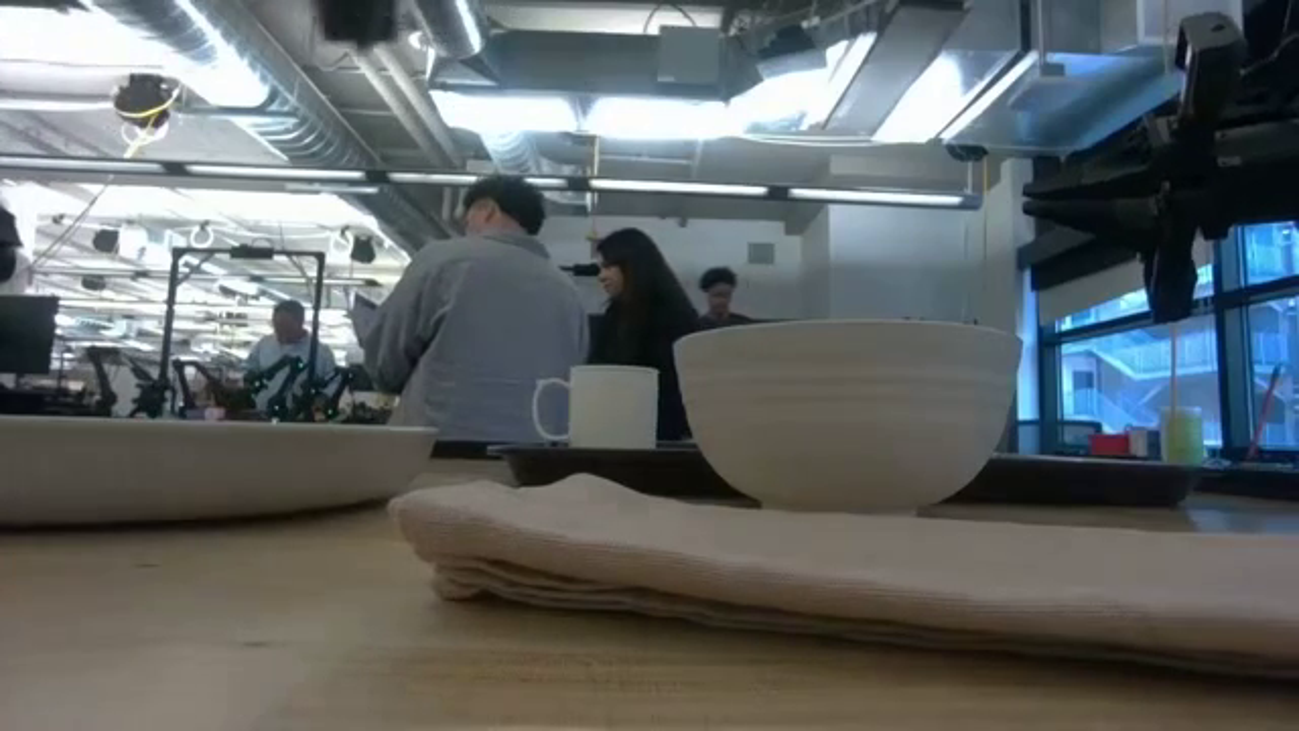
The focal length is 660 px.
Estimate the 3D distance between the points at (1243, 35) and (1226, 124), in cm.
7.7
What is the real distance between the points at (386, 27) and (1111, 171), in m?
0.51
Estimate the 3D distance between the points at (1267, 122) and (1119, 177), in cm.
8.8
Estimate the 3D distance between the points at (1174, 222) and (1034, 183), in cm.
8.5
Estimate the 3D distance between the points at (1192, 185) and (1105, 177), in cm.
4.5
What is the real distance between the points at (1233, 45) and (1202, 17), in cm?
4.1
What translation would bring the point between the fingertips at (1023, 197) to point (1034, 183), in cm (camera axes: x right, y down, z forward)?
0.2, -0.7, -0.8
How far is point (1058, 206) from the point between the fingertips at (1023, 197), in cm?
2.1
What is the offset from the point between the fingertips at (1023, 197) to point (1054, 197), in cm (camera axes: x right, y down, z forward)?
0.9, 0.5, -1.9
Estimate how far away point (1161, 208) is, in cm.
41.4
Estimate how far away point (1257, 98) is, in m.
0.40
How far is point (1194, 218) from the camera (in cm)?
40.8
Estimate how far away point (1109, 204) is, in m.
0.43
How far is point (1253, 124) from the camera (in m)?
0.39
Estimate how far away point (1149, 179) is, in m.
0.38
